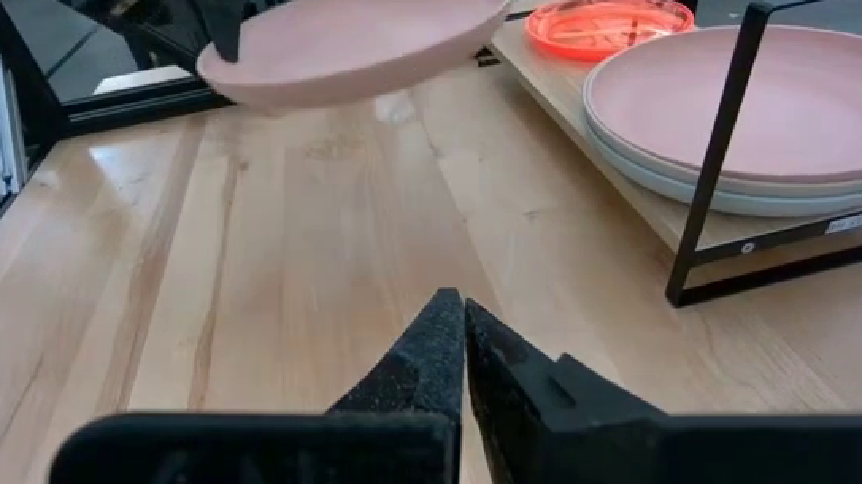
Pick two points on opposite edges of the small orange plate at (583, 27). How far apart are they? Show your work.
Real span ≈ 15.1 cm
Opposite edges: (530, 36), (692, 15)
Span in pixels = √((692 - 530)² + (36 - 15)²) = 163 px
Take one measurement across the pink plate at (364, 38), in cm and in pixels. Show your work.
Real span ≈ 17.9 cm
Opposite edges: (205, 80), (510, 0)
Span in pixels = √((510 - 205)² + (80 - 0)²) = 315 px
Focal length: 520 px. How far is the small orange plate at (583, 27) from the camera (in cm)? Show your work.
Depth = focal length × real span / span in pixels = 520 × 15.1 / 163 = 48.2 cm
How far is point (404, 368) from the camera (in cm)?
7.0
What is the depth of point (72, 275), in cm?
40.1
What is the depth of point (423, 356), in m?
0.074
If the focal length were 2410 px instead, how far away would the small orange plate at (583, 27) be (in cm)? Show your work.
Depth = focal length × real span / span in pixels = 2410 × 15.1 / 163 = 223.3 cm
